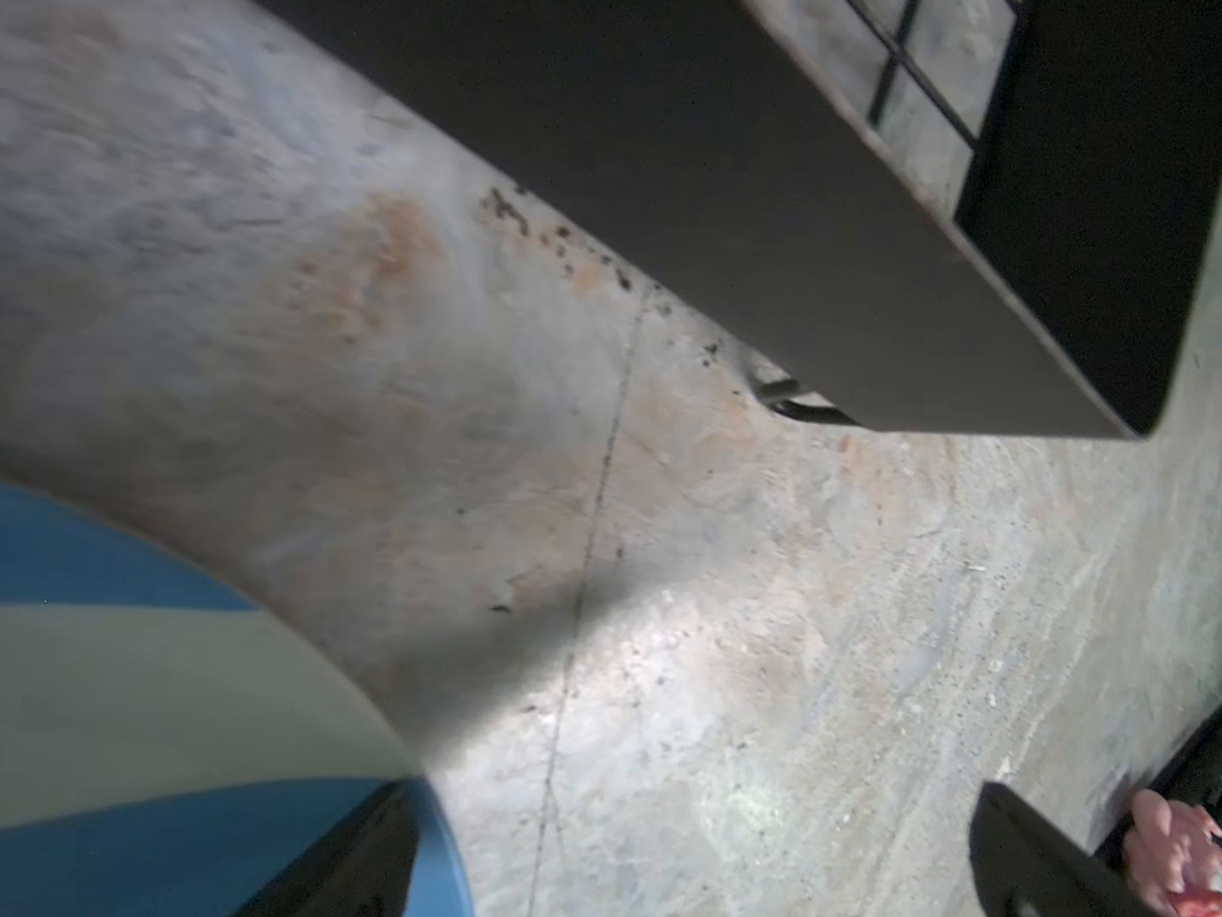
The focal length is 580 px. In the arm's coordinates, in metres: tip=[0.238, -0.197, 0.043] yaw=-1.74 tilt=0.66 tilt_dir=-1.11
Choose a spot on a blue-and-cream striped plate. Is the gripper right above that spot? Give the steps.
Blue-and-cream striped plate: at (107, 662)
Going straight down, the gripper lands at: (600, 714)
Gap right in the image ≈ -0.073 m
Gap up in the image ≈ 0.029 m
Image right, in the arm's axes = (cos(yaw), sin(yaw)) = (cos(-1.74), sin(-1.74)) = (-0.168, -0.986)
Image up, in the arm's axes = (-sin(yaw), cos(yaw)) = (0.986, -0.168)
Move = gap right × image right + gap up × image up = -0.073 × (-0.168, -0.986) + 0.029 × (0.986, -0.168) = (0.041, 0.067) m
Target = tip + move = (0.238, -0.197) + (0.041, 0.067) = (0.279, -0.130) m
Length of the move = √(0.041² + 0.067²) = 0.079 m
Lined up (within 0.02 m)? 0.079 ≥ 0.02, so no
